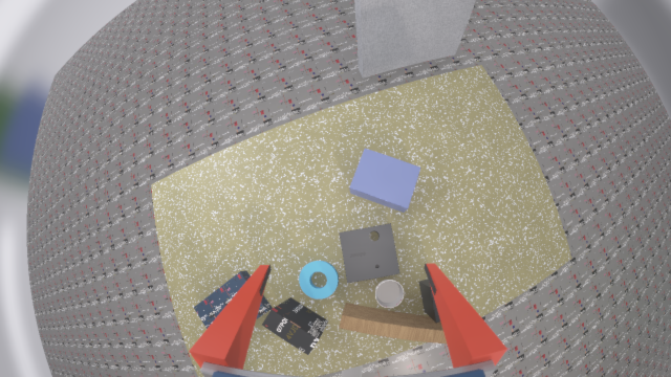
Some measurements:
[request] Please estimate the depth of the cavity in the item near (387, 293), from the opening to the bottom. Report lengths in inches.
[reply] 1.2
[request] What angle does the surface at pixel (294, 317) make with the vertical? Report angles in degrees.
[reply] 1
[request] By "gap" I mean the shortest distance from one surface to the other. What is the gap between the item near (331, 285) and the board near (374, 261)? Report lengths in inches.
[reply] 0.6
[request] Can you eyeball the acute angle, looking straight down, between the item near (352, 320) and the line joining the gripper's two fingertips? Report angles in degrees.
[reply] 12
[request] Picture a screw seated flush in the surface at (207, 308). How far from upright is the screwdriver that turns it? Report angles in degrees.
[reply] 0
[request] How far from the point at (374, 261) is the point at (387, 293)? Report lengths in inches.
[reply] 2.7
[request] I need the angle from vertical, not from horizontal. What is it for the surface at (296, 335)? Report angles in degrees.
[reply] 90
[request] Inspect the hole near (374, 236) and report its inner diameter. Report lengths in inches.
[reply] 0.7
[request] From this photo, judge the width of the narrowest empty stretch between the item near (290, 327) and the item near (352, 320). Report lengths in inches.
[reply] 1.3
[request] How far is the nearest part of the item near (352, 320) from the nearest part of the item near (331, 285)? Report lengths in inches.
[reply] 1.2
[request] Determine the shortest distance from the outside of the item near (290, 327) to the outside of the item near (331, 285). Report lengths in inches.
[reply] 1.0
